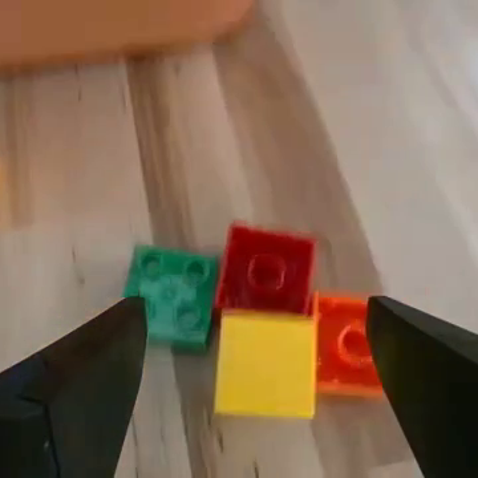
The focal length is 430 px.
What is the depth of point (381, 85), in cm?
21.8
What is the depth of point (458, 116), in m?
0.212
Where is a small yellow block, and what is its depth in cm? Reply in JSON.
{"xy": [267, 349], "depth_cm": 13.3}
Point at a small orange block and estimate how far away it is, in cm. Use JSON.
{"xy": [347, 372], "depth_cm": 14.0}
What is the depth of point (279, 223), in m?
0.184
